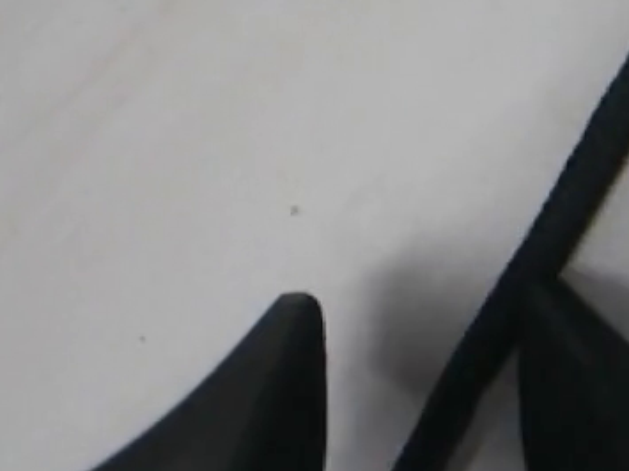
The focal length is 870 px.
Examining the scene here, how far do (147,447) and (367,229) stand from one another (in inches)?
2.12

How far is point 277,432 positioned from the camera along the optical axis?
3.51 inches

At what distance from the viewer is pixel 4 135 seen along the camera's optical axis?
0.522ft

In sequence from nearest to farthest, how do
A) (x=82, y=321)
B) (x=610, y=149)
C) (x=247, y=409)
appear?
(x=247, y=409) → (x=610, y=149) → (x=82, y=321)

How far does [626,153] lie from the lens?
0.111 meters

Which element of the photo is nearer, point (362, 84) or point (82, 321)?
point (362, 84)

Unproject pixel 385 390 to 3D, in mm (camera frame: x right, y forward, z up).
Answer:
(10, 127, -22)

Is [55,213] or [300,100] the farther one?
[55,213]

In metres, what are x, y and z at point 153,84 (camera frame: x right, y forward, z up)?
(-0.026, 0.143, 0.025)

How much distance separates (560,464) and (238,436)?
38 mm

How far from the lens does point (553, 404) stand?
99mm

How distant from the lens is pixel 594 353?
0.093 metres

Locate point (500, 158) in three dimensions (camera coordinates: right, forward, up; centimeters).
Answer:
(2.5, 11.8, 1.0)

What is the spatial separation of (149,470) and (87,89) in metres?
0.088

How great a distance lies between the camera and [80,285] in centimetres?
15.1

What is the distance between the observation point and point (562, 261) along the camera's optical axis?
0.115 meters

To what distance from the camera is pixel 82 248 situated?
0.151 meters

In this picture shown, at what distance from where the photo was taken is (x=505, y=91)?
0.383 feet

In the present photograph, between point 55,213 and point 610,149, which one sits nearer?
point 610,149

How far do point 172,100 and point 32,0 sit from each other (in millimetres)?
36

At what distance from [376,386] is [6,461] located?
71 mm

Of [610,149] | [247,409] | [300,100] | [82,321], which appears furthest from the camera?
[82,321]

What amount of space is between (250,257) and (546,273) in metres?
0.046
